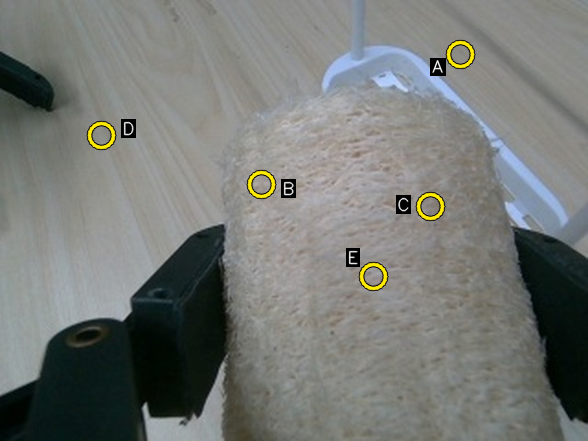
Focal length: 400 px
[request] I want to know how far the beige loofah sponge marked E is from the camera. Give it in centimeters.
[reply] Approx. 6.5 cm.
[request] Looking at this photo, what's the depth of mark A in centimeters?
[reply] Approx. 26.0 cm.
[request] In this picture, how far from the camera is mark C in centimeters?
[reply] Approx. 7.0 cm.
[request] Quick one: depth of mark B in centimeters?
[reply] Approx. 7.8 cm.
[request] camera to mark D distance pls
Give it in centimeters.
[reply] Approx. 25.5 cm.
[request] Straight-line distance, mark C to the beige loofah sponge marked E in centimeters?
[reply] Approx. 1.7 cm.
